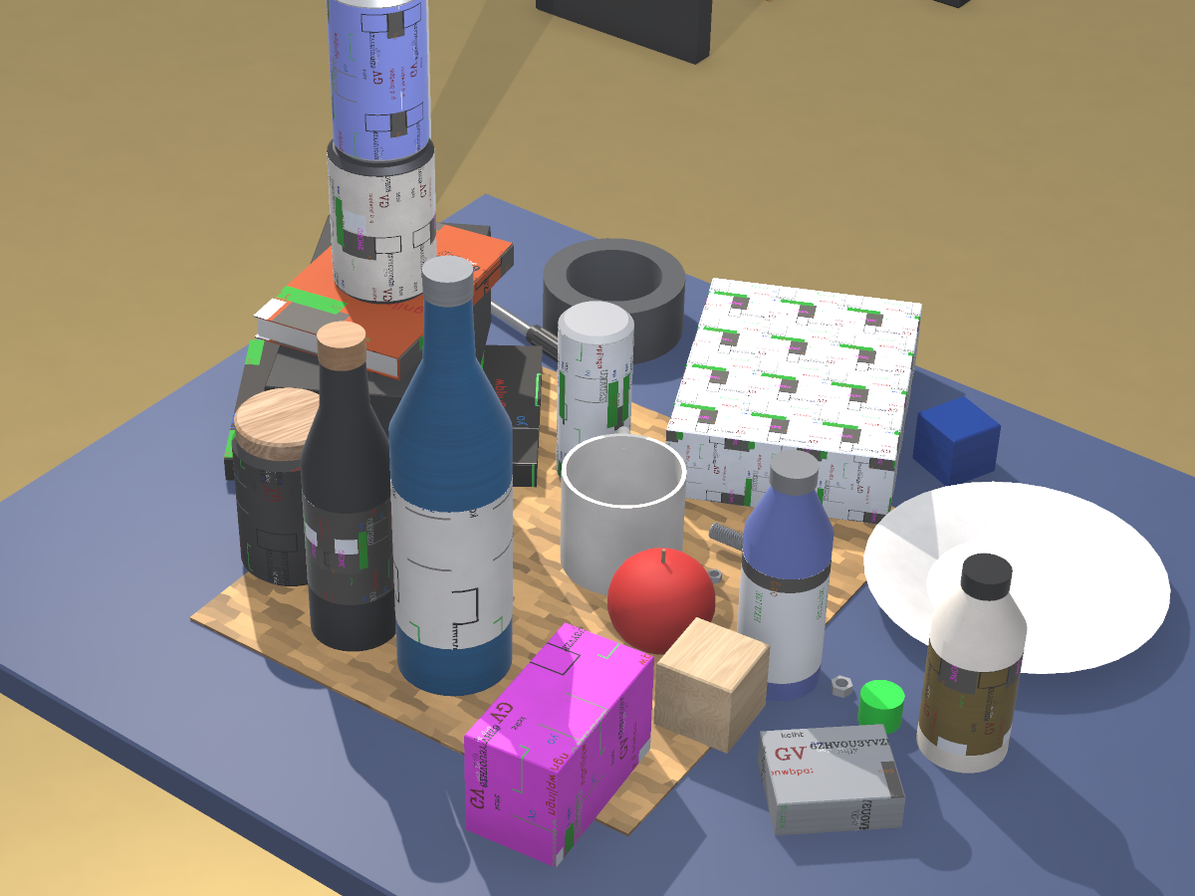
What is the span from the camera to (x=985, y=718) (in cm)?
150.2

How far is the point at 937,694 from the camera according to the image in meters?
1.505

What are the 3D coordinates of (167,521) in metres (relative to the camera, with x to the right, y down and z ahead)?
(-0.304, 0.052, 1.719)

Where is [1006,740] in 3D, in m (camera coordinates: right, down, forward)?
(0.257, 0.184, 1.529)

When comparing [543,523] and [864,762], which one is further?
[543,523]

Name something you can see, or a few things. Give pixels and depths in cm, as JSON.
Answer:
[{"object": "can", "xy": [381, 224], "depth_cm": 167.3}, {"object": "bottle", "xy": [451, 503], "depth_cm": 148.1}]

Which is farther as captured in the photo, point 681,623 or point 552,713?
point 681,623

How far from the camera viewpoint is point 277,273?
344.7 centimetres

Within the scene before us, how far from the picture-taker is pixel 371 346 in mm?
1672

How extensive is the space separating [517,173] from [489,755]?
7.679ft

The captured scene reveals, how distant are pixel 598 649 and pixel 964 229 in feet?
7.233

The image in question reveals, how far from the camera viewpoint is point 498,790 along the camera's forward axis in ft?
4.726

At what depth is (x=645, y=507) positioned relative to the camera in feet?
5.302

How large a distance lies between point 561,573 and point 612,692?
226 mm

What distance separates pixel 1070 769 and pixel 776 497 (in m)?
0.256

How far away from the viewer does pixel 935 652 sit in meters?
1.493

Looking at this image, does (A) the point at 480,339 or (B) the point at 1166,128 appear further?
(B) the point at 1166,128

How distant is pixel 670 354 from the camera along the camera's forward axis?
1.903m
